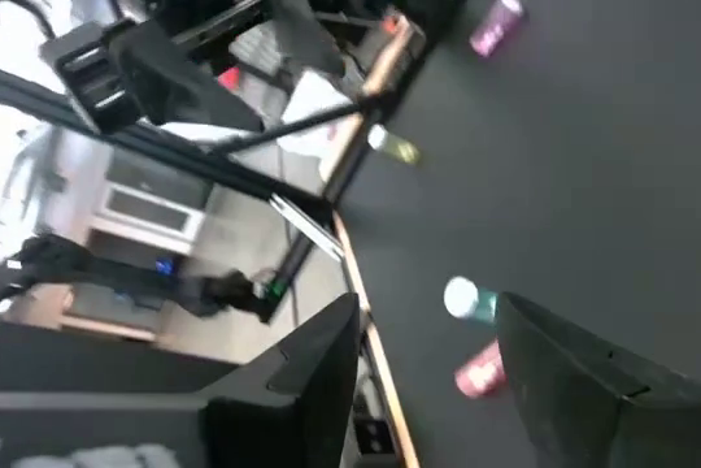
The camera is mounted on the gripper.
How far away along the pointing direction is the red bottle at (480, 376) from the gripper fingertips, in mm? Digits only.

175

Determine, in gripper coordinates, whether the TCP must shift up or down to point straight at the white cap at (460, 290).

down

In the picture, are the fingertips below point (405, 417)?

no

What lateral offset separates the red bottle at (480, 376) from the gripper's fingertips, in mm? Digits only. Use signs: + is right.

64

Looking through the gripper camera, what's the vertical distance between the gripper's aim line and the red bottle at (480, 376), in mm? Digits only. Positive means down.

163

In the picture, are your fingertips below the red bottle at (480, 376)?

no

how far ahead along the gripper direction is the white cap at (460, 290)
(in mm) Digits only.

186

